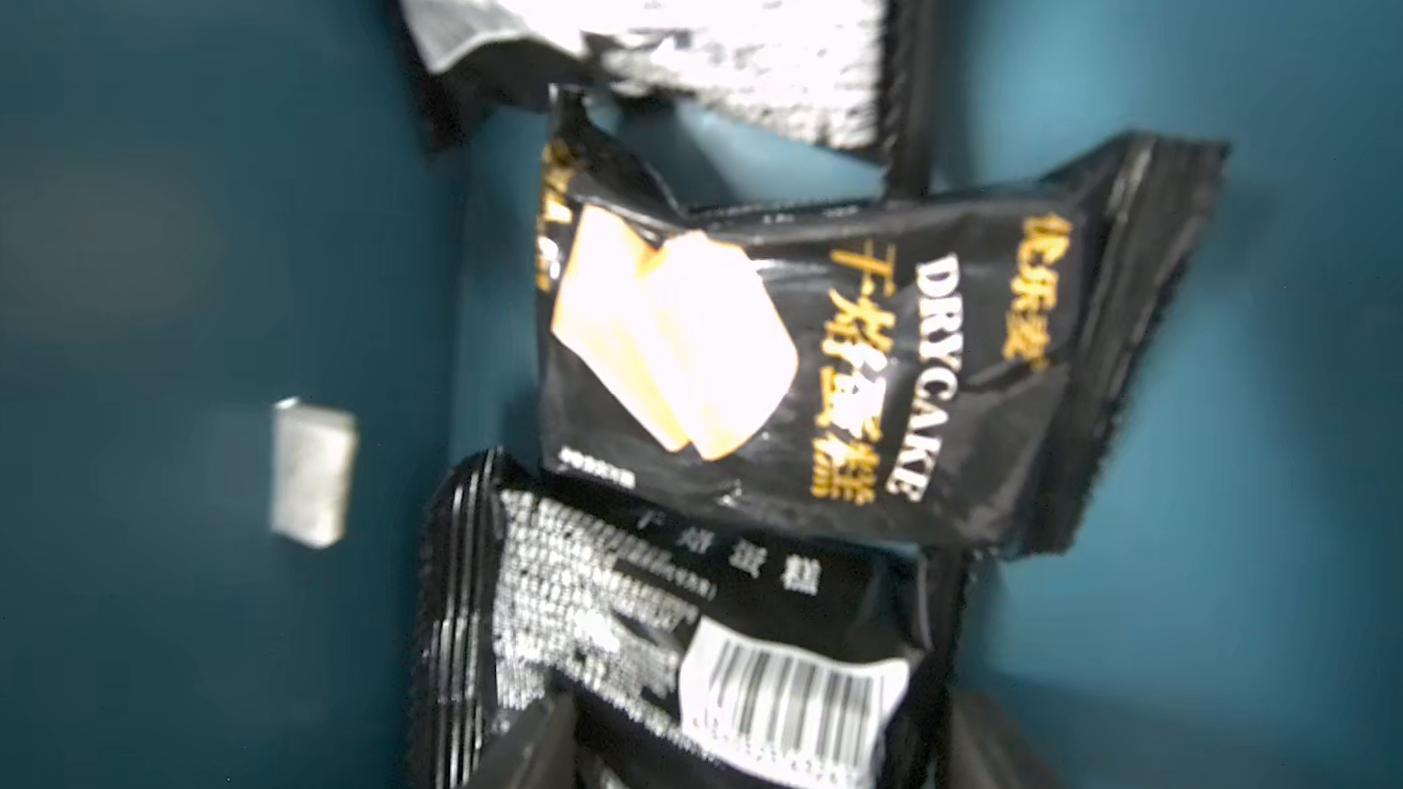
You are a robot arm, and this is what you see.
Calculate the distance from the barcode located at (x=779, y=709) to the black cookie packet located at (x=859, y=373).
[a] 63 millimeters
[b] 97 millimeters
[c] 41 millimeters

c

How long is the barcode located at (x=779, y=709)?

26 millimeters.

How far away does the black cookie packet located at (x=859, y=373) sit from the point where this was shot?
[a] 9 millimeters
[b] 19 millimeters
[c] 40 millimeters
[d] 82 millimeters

d

